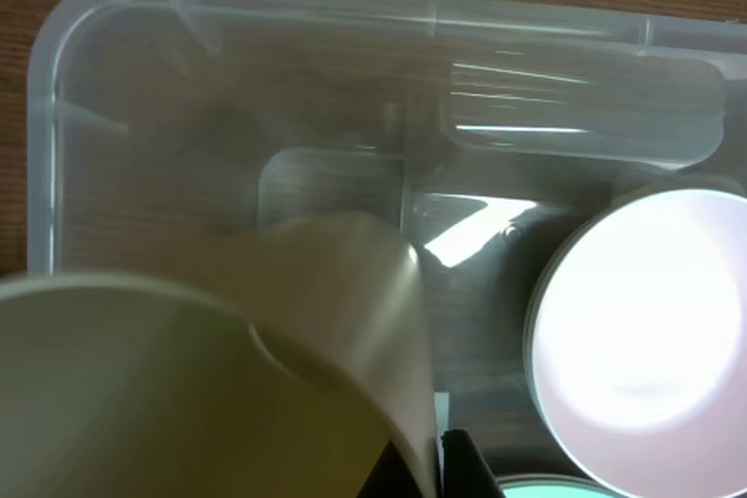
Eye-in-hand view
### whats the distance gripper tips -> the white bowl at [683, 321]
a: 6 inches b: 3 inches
a

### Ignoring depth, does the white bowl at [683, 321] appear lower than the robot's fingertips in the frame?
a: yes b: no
b

